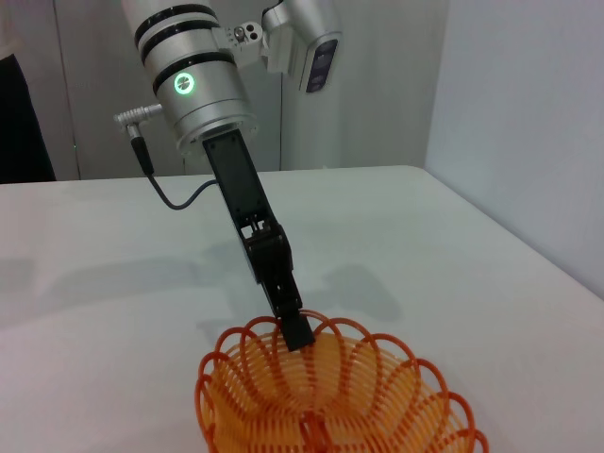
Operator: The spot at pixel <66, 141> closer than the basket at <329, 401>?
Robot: No
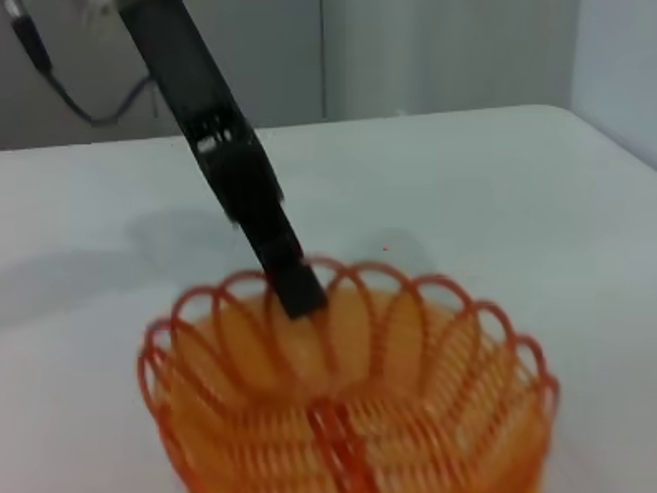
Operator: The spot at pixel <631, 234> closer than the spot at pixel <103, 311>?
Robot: No
